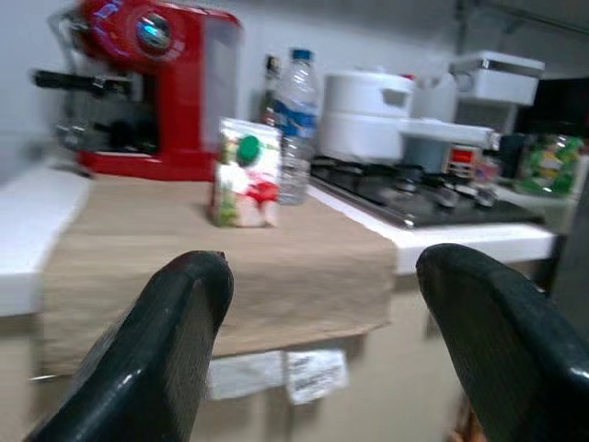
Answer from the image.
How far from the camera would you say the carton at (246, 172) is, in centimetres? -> 43.3
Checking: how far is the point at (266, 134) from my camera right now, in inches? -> 17.6
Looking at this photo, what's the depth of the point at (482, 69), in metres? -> 0.960
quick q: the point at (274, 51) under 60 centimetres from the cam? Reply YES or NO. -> NO
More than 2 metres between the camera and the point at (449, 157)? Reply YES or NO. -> NO
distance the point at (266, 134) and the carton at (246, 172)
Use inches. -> 2.1
